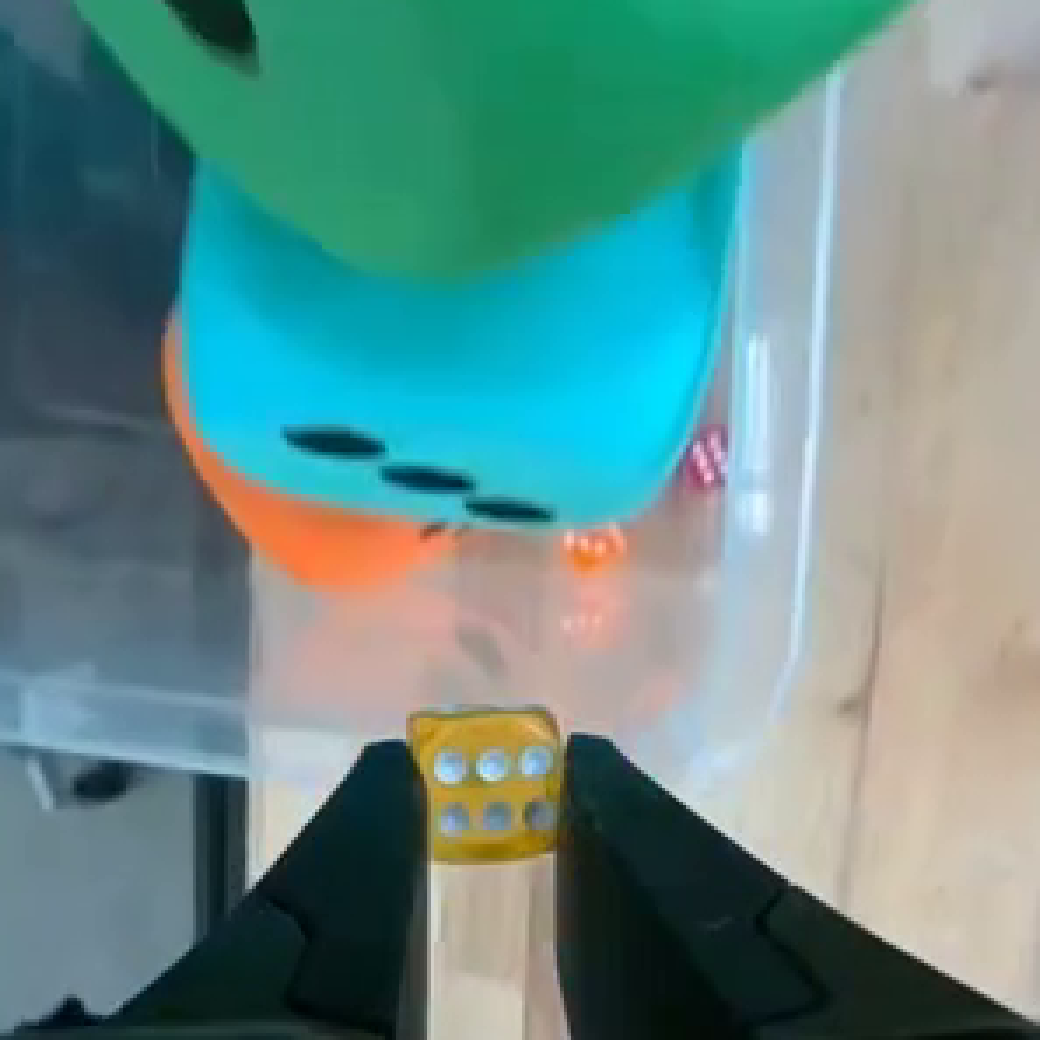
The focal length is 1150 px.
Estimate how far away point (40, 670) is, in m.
0.230
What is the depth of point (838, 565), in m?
0.297
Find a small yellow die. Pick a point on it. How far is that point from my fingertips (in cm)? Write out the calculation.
Where the fingertips would meet: pixel (509, 809), depth ≈ 10.9 cm
Small yellow die: pixel (481, 786), depth ≈ 10.4 cm
Ahead = object depth − fingertip depth = 10.4 − 10.9 = -0.5 cm
Right of the fingertips ≈ -0.3 cm
Down from the fingertips ≈ -0.3 cm
Total distance = √(ahead² + right² + down²) = √((-0.5)² + (-0.3)² + (-0.3)²) = 0.7 cm
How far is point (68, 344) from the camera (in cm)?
27.4
